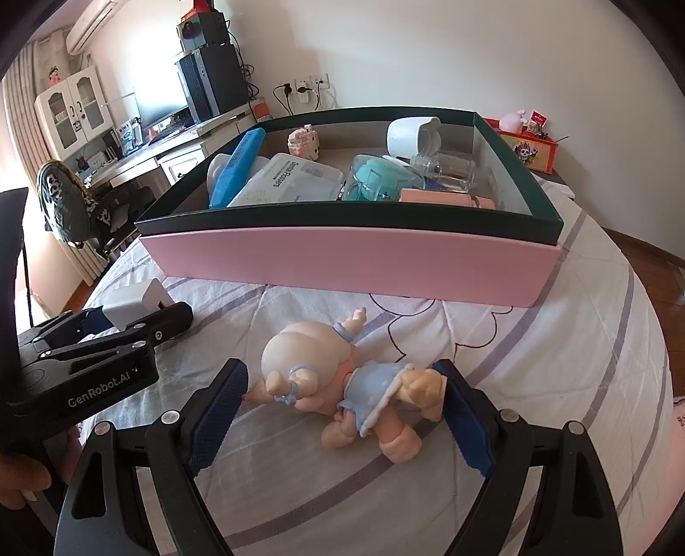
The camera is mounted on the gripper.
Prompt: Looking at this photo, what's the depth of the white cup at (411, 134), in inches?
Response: Depth: 9.1 inches.

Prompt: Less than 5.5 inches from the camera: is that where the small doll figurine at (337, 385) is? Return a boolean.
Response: True

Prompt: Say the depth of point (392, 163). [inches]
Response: Around 7.3 inches.

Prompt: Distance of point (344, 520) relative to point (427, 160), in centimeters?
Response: Around 25.5 centimeters, point to point.

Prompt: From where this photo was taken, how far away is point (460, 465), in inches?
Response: Looks like 3.2 inches.

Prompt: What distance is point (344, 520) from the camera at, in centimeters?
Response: I'd say 7.3 centimeters.

